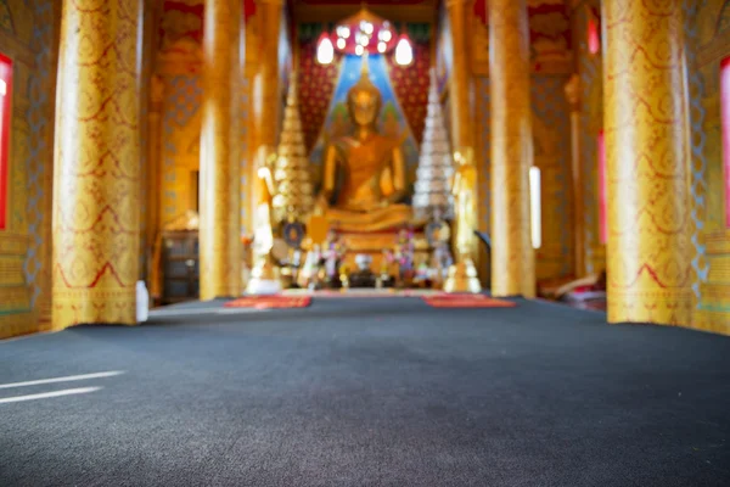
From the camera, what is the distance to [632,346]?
326cm

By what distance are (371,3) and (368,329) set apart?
48.7 ft

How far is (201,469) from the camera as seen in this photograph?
1.30 m

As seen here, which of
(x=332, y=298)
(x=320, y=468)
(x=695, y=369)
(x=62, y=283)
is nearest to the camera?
(x=320, y=468)

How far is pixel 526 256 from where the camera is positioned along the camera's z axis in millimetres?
8375

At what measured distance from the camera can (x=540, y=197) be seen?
12906mm

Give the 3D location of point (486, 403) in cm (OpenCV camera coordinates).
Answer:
(45, 60, 193)

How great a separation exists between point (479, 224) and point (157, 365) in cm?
1075

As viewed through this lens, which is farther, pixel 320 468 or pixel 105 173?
pixel 105 173

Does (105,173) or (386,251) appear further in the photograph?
(386,251)

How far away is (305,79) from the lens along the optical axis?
1675cm

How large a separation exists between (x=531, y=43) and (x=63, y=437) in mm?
13785

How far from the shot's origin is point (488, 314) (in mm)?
5496

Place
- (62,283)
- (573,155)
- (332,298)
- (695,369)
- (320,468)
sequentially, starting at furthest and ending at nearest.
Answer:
(573,155) > (332,298) > (62,283) > (695,369) > (320,468)

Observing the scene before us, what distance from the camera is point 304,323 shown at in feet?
15.5

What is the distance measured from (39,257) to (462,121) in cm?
978

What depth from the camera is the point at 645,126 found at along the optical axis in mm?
4445

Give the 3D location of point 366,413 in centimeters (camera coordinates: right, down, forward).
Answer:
(1, 60, 182)

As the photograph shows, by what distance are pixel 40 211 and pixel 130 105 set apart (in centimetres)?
224

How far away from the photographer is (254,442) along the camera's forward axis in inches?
59.2

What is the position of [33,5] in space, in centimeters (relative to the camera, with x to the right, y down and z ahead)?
(-369, -265, 575)

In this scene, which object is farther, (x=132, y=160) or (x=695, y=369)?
(x=132, y=160)

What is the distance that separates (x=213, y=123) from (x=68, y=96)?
4.54m
